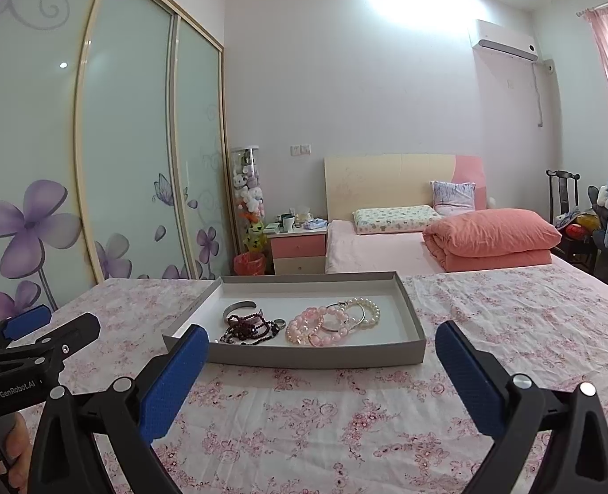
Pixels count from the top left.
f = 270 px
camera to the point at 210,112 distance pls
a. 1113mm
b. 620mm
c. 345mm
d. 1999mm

d

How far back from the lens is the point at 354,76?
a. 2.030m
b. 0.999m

a

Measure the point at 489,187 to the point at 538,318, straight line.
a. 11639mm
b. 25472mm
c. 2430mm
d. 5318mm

c

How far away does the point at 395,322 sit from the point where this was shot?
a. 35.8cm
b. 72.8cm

a

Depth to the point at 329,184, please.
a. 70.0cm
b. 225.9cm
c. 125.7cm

b

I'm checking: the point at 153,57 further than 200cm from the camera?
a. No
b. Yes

a

